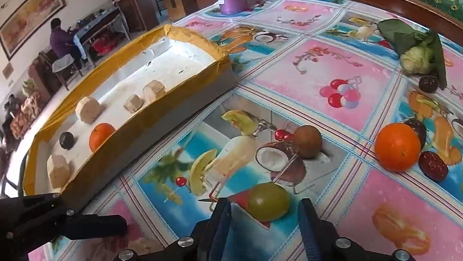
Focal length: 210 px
- In a NumPy image array indexed as img[row, col] with row 0 at the top, is the row index of the purple flask smaller than that of the green fruit at pixel (x=268, y=202)?
- yes
- If a grayscale depth render shows close things white and distant things black, which would be blacker, the green fruit at pixel (x=268, y=202) or the purple flask?
- the purple flask
